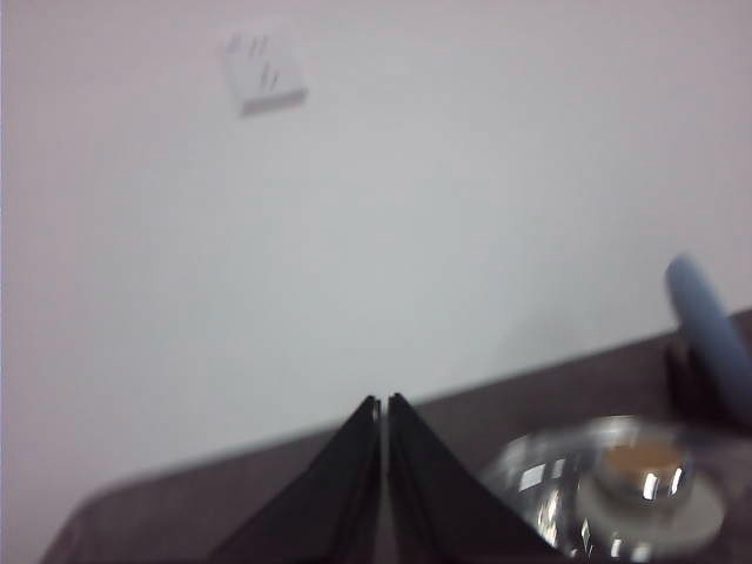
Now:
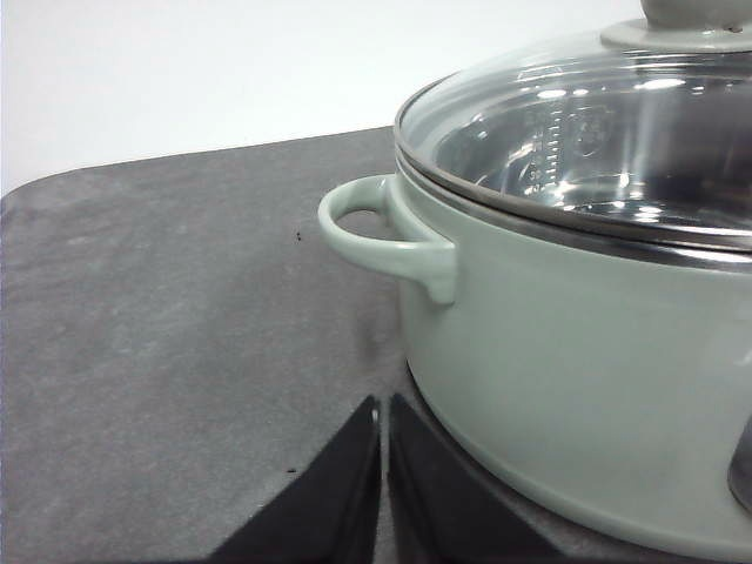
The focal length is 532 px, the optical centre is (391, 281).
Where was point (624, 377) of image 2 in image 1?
out of view
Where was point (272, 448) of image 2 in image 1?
out of view
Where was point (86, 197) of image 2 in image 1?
[142, 530]
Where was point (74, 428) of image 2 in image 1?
out of view
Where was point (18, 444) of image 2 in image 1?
out of view
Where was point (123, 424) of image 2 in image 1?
out of view
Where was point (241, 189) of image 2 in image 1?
hidden
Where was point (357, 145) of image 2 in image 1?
hidden
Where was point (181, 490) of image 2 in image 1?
out of view
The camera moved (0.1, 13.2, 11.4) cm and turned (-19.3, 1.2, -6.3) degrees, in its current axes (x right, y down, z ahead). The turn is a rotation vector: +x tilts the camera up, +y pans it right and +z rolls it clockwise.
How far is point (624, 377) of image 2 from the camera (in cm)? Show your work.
In image 1: out of view, so can't triangulate
Depth by eye ≈ 15.5 cm
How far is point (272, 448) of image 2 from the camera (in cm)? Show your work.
In image 1: out of view, so can't triangulate
Depth by eye ≈ 27.5 cm
